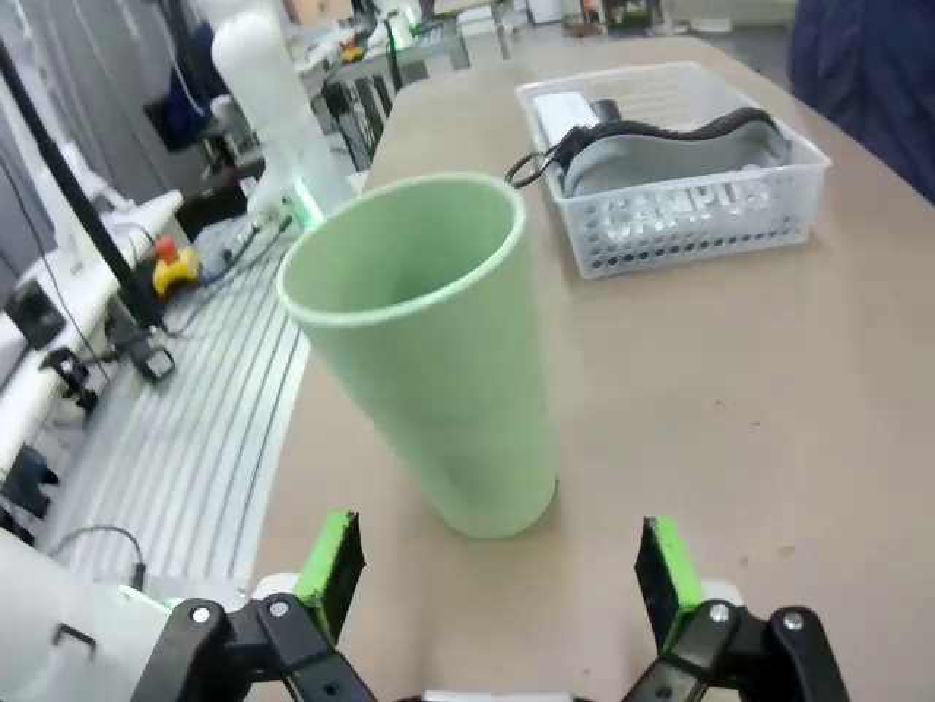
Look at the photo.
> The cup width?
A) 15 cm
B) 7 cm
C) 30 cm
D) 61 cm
B)
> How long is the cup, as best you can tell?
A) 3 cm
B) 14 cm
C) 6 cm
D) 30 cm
B)
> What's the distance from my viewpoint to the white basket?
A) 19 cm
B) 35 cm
B)
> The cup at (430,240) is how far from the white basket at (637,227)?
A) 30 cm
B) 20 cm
B)
